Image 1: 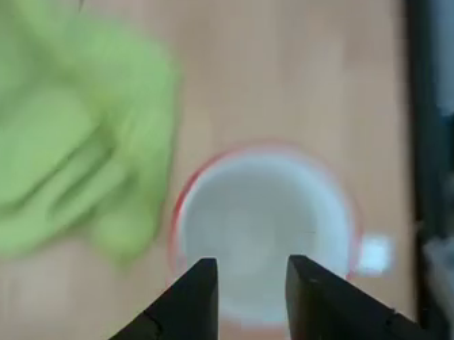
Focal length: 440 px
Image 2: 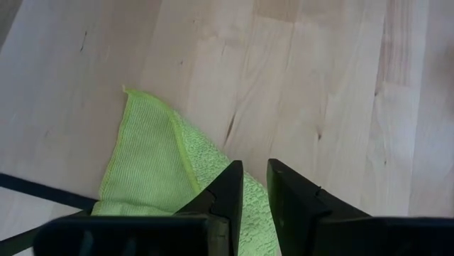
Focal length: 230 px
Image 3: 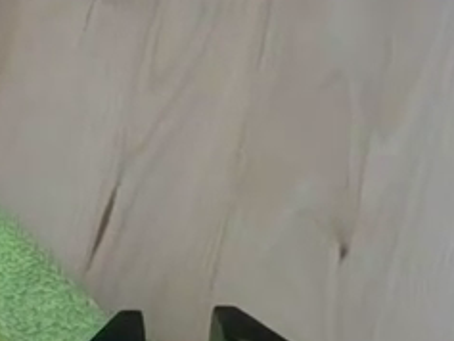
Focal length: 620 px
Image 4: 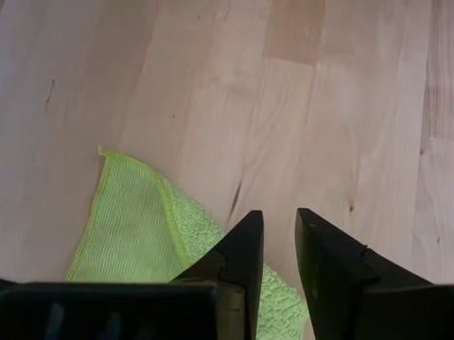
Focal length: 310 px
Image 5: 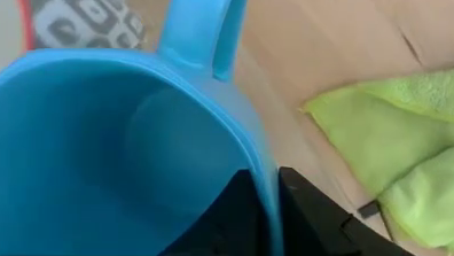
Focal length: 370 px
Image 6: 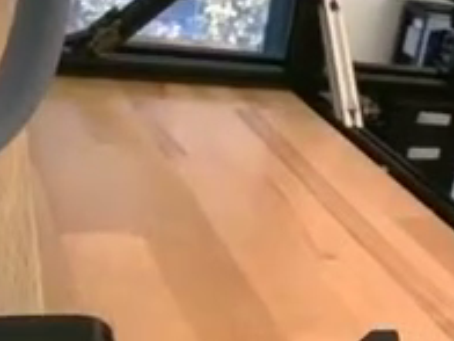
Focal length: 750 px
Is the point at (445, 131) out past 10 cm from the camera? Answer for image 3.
yes
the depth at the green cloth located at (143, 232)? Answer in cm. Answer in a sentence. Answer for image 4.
The camera depth at the green cloth located at (143, 232) is 22.4 cm.
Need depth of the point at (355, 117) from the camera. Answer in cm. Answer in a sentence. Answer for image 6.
The image puts the point at (355, 117) at a depth of 75.2 cm.
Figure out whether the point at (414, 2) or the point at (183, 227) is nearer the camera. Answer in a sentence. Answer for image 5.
The point at (183, 227) and the point at (414, 2) differ in depth, and the closer of them is the point at (183, 227).
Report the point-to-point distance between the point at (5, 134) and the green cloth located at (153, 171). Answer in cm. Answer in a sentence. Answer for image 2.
As the crow flies, the point at (5, 134) to the green cloth located at (153, 171) is 14.5 cm.
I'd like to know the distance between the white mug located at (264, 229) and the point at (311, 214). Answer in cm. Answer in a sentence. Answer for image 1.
The distance from the white mug located at (264, 229) to the point at (311, 214) is 2.3 cm.
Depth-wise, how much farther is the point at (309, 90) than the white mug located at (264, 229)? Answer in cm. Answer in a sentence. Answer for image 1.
The difference in camera distance, the point at (309, 90) minus the white mug located at (264, 229), is 11.2 cm.
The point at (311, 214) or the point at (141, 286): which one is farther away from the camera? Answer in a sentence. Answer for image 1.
Seen from the camera, of the point at (311, 214) and the point at (141, 286) the further one is the point at (141, 286).
